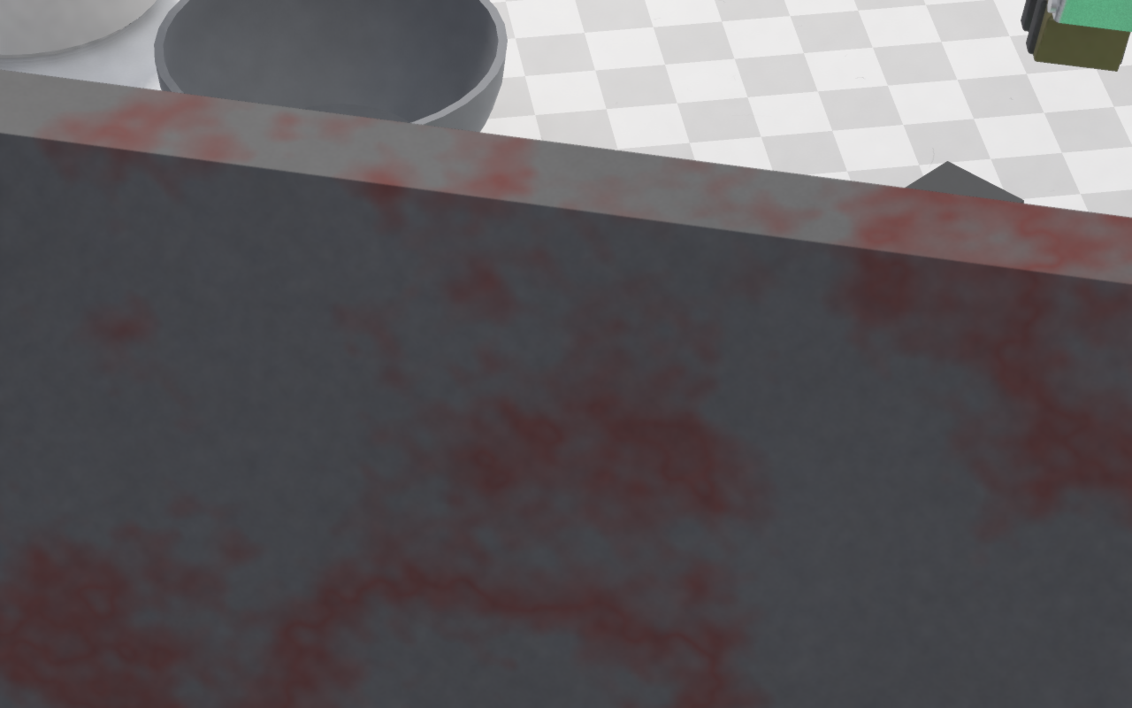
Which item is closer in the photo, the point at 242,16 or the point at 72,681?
the point at 72,681

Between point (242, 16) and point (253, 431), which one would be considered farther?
point (242, 16)

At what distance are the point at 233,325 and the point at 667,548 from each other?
9.1 centimetres

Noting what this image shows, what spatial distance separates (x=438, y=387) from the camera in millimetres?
722

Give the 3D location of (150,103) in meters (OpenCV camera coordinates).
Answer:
(-0.076, -0.046, 0.718)

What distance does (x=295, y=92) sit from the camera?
1.321m

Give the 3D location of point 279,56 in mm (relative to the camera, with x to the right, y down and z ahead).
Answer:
(-97, -101, 1320)

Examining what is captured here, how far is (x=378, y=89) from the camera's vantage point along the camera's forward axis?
1.321 m

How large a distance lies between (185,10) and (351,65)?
65 mm

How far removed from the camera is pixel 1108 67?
1073 mm

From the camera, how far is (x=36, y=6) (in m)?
1.343

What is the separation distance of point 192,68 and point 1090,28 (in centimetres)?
35.4

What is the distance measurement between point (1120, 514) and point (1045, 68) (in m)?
0.662

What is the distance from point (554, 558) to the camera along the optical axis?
74.0 centimetres

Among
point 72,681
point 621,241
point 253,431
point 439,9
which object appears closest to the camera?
point 621,241

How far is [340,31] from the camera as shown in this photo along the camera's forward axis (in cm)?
132.4

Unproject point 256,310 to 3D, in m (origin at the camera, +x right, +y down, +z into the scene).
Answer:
(-0.057, -0.008, 0.721)

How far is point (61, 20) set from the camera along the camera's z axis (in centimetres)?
135.0

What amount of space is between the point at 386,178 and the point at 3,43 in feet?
2.220

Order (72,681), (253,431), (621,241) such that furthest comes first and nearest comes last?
1. (72,681)
2. (253,431)
3. (621,241)

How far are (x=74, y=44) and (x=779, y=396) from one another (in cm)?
69.5

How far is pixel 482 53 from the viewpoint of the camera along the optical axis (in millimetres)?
1293
